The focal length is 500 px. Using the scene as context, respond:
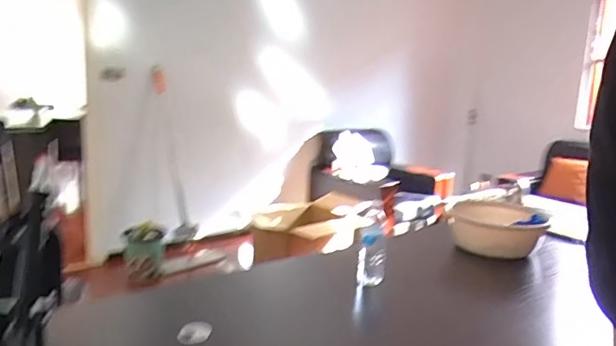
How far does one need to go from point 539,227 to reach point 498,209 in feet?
0.534

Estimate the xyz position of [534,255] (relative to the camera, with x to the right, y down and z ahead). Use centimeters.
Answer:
(72.1, 26.3, 158.3)

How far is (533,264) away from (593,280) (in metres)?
1.365

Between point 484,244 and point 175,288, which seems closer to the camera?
point 175,288

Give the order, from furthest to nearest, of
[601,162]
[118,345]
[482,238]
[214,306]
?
[482,238] → [214,306] → [118,345] → [601,162]

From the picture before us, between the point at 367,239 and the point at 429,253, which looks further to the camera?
the point at 429,253

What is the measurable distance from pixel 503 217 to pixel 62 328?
139.1cm

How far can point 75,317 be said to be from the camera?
1.153 meters

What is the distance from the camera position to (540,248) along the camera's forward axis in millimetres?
1591

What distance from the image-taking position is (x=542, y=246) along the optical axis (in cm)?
159.3

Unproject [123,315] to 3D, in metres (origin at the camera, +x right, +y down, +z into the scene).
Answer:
(-0.462, 0.358, 1.247)

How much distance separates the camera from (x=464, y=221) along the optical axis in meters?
1.647

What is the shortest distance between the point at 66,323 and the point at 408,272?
3.899ft

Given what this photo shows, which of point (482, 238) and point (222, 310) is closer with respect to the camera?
point (222, 310)

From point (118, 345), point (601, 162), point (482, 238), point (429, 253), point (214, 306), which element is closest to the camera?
point (601, 162)

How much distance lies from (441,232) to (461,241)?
28.4 centimetres

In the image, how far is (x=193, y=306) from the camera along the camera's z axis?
1349mm

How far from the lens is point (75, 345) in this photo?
1.160 metres

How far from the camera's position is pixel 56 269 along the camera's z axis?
5.254 ft

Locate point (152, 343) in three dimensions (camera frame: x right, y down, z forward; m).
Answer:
(-0.402, 0.440, 1.285)

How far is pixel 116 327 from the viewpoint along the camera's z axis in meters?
1.232

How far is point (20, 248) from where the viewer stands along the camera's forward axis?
2.117 ft

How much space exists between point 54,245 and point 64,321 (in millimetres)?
430
